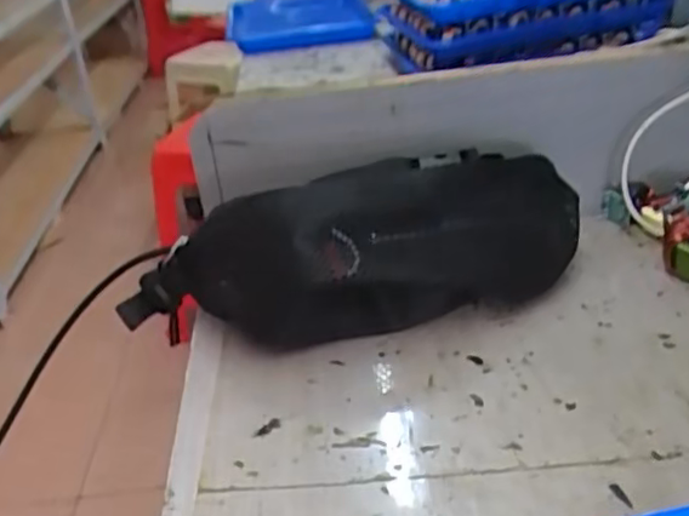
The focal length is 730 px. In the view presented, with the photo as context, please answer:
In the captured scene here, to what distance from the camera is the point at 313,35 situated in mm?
1132

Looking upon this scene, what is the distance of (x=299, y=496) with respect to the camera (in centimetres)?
36.9

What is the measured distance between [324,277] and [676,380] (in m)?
0.208

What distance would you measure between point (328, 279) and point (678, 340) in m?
0.213

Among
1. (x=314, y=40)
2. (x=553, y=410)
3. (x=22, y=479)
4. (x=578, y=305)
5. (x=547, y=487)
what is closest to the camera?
(x=547, y=487)

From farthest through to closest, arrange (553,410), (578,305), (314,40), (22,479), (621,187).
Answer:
(22,479) > (314,40) > (621,187) > (578,305) > (553,410)

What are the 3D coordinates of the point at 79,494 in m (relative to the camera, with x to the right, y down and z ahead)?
(-0.514, 0.460, 1.417)

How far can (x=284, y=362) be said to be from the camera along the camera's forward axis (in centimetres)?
46.4

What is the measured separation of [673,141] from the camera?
0.536 metres

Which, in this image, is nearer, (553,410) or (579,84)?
(553,410)

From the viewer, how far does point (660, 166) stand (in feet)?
1.801

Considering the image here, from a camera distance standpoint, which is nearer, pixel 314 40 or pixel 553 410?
pixel 553 410

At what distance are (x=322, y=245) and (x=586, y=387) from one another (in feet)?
0.567

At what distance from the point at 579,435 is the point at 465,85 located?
0.246 meters

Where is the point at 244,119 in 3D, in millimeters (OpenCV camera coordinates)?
(-73, -101, 532)

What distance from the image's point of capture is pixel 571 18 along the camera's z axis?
829mm

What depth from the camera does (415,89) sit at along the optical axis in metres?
0.504

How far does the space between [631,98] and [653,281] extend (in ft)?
0.447

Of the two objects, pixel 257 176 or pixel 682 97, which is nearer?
pixel 682 97

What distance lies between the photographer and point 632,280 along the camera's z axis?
49.3 cm

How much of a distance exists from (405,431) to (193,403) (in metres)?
0.125

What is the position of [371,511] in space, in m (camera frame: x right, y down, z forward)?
(0.013, 0.123, 0.354)

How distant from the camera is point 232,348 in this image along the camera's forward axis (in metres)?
0.475
